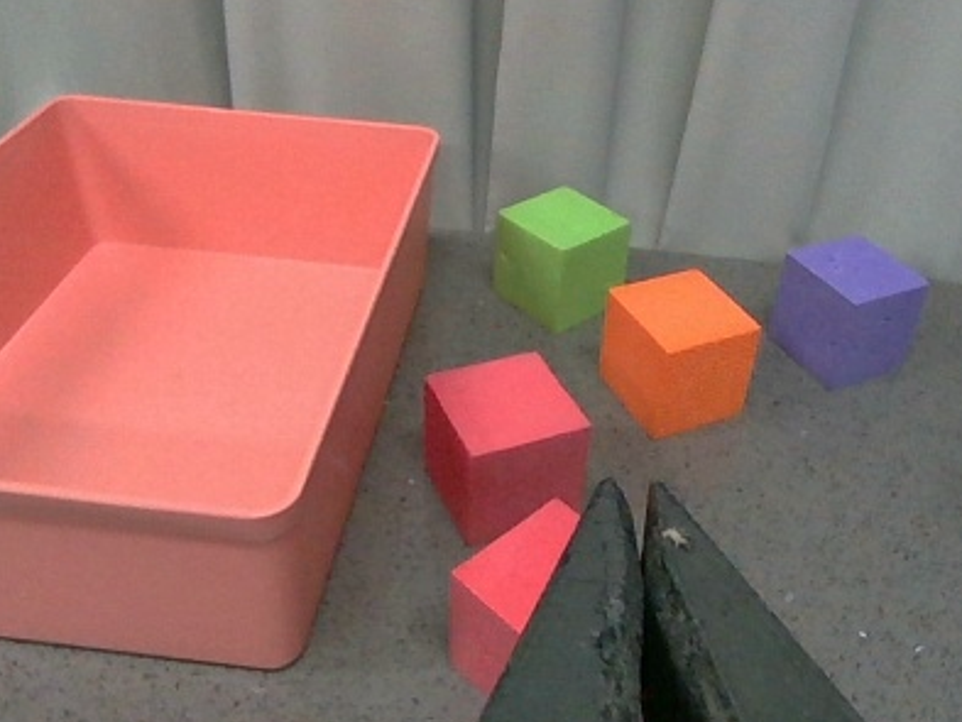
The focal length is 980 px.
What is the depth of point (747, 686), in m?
0.07
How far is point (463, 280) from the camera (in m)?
0.65
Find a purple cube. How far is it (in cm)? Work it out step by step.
Pixel: (848, 312)
Opposite edges: (820, 379), (869, 244)
Apparent size = √((869 - 820)² + (379 - 244)²) = 144 px
True size ≈ 8.8 cm
Depth = focal length · true size / apparent size = 980 · 8.8 / 144 = 59.9 cm
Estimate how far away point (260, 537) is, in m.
0.33
